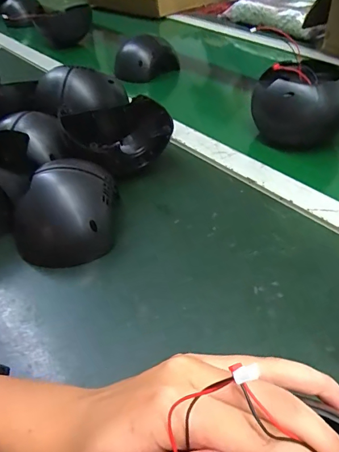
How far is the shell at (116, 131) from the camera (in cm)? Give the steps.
Opposite edges: (69, 148), (173, 121)
True size ≈ 13.2 cm
Apparent size = sqrt((173 - 69)^2 + (148 - 121)^2) = 107 px
Focal length ≈ 400 px
Depth = focal length * true size / apparent size = 400 * 13.2 / 107 = 49.3 cm
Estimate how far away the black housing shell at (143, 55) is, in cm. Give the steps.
Opposite edges: (114, 61), (179, 61)
True size ≈ 12.2 cm
Apparent size = 179 - 114 = 65 px
Depth = focal length * true size / apparent size = 400 * 12.2 / 65 = 75.1 cm
